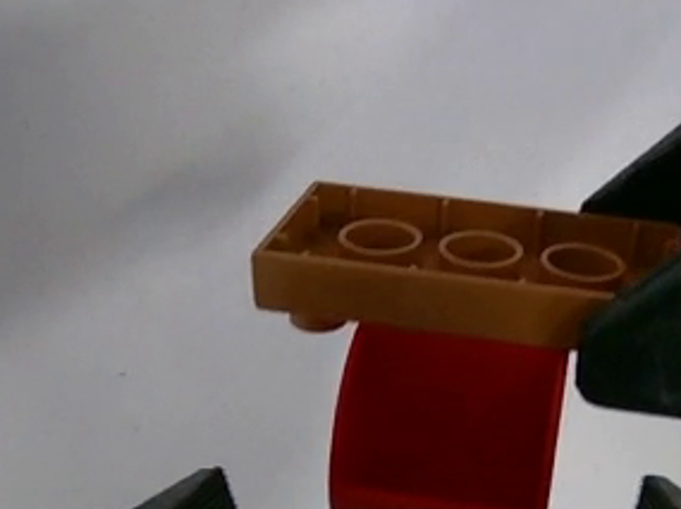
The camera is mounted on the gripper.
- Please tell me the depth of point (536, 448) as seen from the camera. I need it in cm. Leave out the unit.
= 12.5
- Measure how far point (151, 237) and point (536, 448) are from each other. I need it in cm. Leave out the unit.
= 13.3
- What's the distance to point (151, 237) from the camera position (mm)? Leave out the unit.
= 233
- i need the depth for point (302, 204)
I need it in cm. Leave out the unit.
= 14.3
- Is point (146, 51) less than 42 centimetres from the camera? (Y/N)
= Y.
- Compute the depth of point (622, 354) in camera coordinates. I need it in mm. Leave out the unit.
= 114
